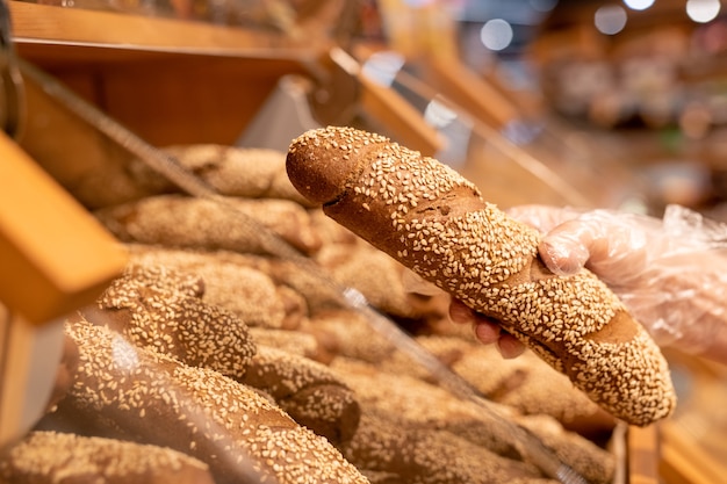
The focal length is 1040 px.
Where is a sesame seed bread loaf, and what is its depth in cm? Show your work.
Position in the image: (482, 264)
Opposite edges: (304, 135), (674, 399)
Span in the image = √((674 - 304)² + (399 - 135)²) = 455 px
Actual span ≈ 21.5 cm
Depth = focal length × actual span / span in the image = 1040 × 21.5 / 455 = 49.1 cm
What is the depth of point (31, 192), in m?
0.341
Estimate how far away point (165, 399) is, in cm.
41.0
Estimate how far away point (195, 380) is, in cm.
43.2
